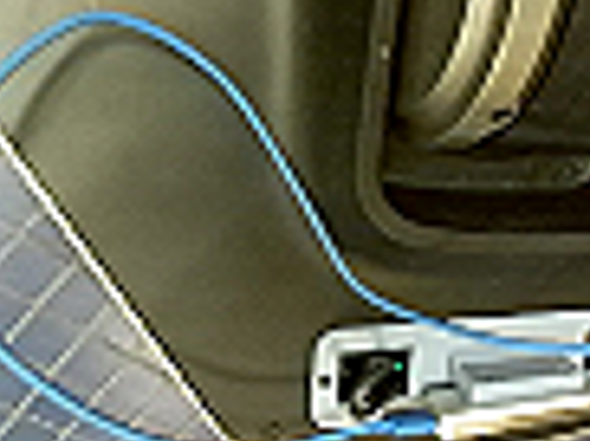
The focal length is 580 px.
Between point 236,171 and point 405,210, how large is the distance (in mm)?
77

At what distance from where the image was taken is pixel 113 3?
0.227 meters

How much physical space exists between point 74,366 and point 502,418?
17.51 inches

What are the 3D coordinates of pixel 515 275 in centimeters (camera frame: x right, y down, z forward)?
(11.5, 2.9, 28.9)

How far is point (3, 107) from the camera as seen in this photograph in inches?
8.79

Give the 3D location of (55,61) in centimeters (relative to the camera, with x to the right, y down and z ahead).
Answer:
(-8.5, -5.7, 22.4)

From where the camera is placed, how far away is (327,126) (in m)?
0.244

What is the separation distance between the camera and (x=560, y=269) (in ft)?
0.975

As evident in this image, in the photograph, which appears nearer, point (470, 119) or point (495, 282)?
point (470, 119)

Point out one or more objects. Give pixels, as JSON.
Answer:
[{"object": "blue cable", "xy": [197, 61]}]

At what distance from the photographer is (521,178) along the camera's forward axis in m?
0.329

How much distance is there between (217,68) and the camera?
0.234 m

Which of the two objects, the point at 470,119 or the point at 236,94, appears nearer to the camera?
the point at 470,119

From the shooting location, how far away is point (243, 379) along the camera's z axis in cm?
26.7

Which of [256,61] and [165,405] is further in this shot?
[165,405]

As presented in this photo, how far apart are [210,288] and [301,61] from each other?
0.103 meters

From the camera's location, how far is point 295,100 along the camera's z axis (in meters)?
0.247

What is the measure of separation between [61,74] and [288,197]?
96mm
